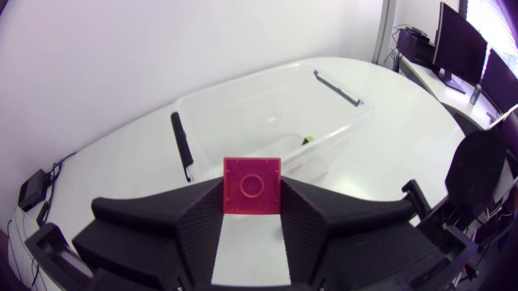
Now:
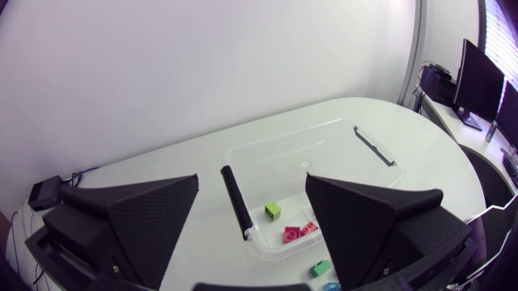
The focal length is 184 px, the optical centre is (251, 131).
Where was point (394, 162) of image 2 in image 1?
[360, 100]
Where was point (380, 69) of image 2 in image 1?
[352, 31]
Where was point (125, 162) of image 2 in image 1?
[99, 142]
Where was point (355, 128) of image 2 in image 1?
[315, 71]
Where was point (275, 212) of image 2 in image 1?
hidden
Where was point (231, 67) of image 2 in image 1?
[191, 33]
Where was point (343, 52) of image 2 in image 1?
[309, 12]
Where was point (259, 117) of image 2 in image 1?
[225, 81]
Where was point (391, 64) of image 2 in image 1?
[363, 26]
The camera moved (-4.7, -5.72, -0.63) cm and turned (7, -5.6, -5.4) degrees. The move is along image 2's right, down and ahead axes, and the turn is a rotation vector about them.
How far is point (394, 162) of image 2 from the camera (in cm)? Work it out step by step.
Same point in image 1: (360, 100)
Lens distortion: too large to triangulate
Estimated depth ≈ 25.5 cm
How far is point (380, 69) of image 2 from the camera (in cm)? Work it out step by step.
Same point in image 1: (352, 31)
Lens distortion: too large to triangulate
Estimated depth ≈ 87.3 cm
